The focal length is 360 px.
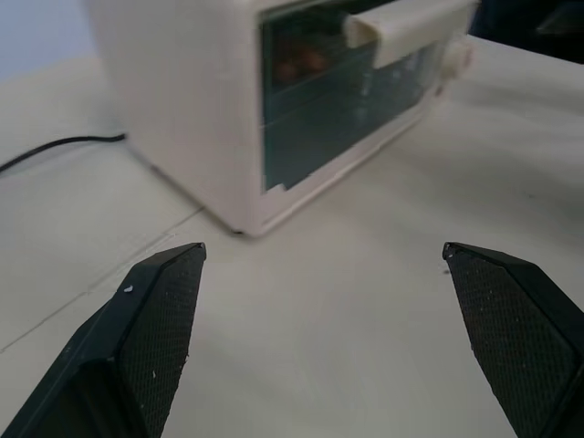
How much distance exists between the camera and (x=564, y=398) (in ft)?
0.198

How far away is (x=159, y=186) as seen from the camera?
1.096 ft

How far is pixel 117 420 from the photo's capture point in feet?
0.199

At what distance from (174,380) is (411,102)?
36.4 cm

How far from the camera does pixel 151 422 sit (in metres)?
0.065

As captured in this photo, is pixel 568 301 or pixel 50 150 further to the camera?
pixel 50 150

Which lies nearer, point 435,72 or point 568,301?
point 568,301

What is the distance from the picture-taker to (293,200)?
298 mm

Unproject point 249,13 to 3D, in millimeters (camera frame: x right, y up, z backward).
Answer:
(-21, 101, -173)

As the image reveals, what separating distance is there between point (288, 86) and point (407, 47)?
3.22 inches

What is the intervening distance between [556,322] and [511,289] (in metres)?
0.012

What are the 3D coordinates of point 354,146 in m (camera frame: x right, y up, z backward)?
(0.057, 0.068, -0.330)

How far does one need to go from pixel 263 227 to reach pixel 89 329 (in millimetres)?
225

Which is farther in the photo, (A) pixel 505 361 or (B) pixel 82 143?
(B) pixel 82 143

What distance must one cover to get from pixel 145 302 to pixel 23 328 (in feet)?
0.774

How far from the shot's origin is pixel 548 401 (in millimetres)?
62

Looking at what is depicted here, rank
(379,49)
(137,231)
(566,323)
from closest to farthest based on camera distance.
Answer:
(566,323)
(379,49)
(137,231)

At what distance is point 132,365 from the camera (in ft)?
0.200

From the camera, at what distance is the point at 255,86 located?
0.664 feet

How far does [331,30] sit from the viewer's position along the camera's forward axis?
0.219m

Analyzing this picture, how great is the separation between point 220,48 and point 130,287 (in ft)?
0.518

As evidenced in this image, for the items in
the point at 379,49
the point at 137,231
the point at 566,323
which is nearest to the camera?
the point at 566,323

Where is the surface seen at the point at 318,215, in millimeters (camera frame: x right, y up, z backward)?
(24, 4, -317)
